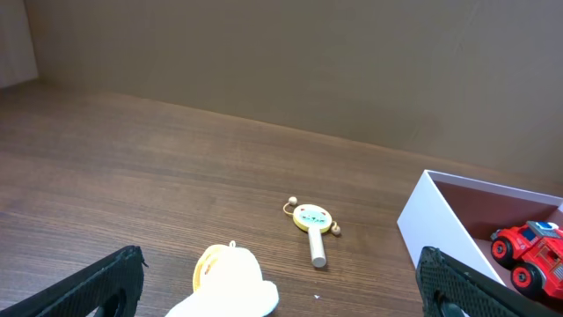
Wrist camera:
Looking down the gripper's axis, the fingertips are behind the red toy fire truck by 18.7cm.
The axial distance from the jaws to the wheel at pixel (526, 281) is 15.9cm.
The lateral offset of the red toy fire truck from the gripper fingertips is 29.1cm right.
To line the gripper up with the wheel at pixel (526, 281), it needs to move 27.8cm right.
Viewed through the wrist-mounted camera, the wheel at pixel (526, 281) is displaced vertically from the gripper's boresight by 19.5cm down.
